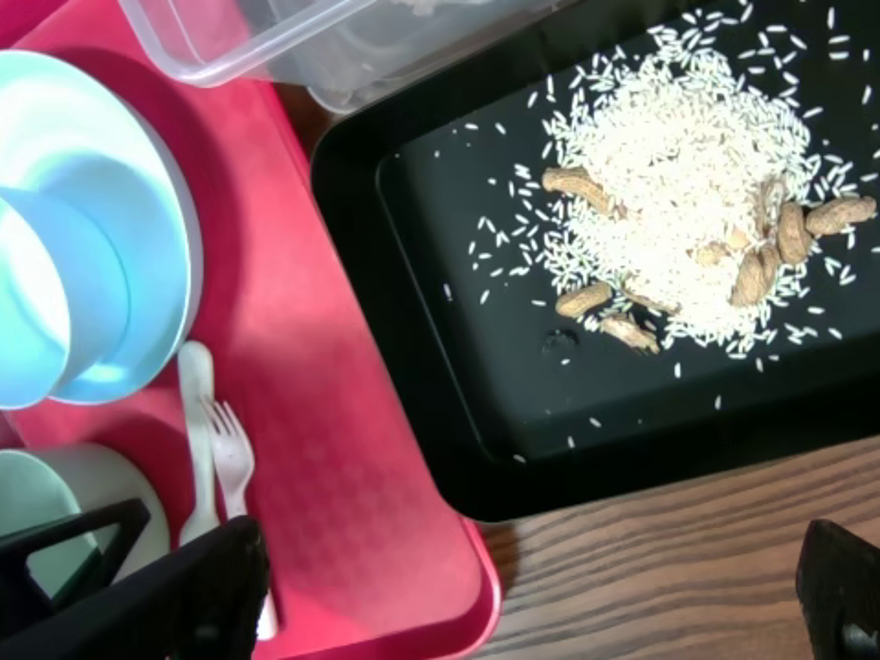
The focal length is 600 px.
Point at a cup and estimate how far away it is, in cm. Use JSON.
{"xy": [37, 292], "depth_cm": 34.4}
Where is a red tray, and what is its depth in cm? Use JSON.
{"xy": [384, 576], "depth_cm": 33.4}
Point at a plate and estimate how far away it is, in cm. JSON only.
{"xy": [50, 136], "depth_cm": 31.5}
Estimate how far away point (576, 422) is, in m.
0.287
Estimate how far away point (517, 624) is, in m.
0.322
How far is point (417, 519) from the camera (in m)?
0.320
